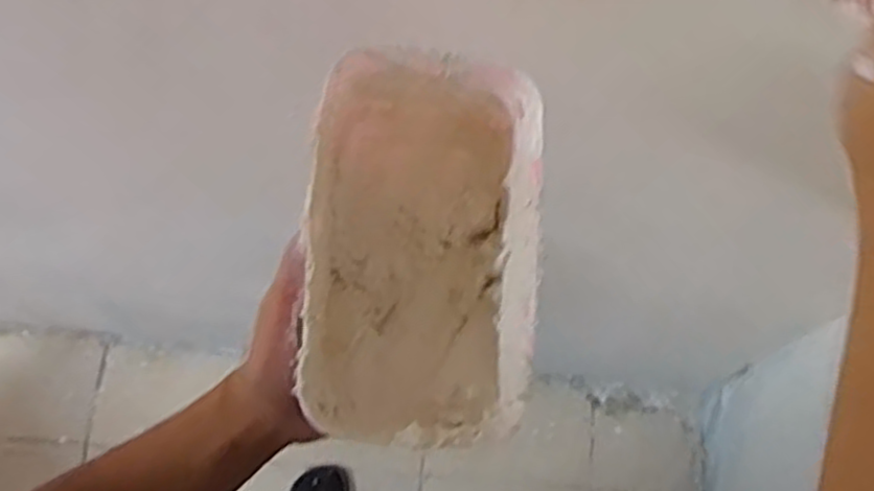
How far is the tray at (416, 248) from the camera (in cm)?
40.8
